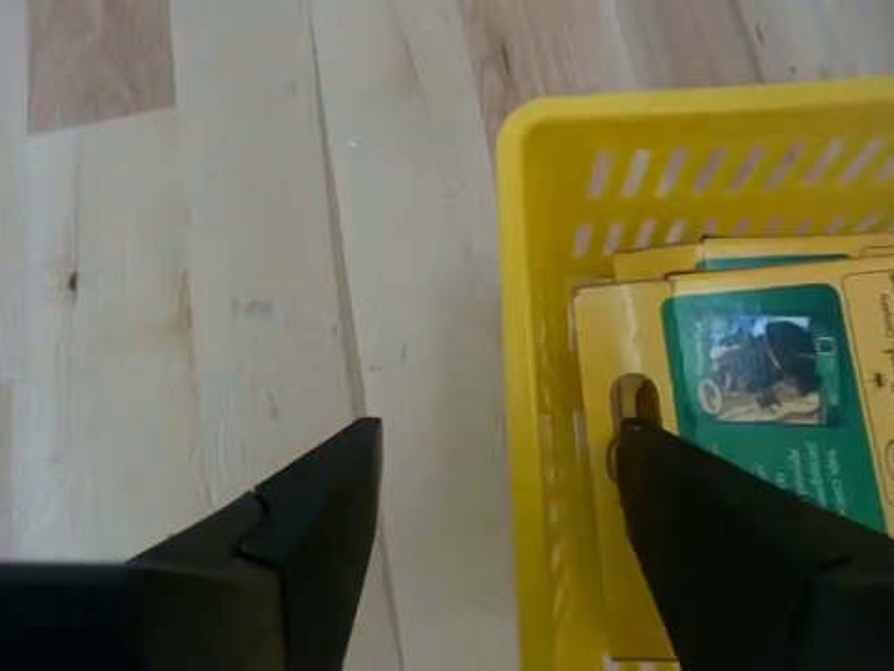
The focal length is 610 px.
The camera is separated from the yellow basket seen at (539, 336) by 10.4 centimetres.
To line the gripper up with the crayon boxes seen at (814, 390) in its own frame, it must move 0.6 centimetres up.
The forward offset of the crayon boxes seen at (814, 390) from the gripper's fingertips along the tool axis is 0.7 centimetres.
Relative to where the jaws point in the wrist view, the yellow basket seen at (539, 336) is 1.9 centimetres up.
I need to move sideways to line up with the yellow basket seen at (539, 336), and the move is 0.6 centimetres to the right.
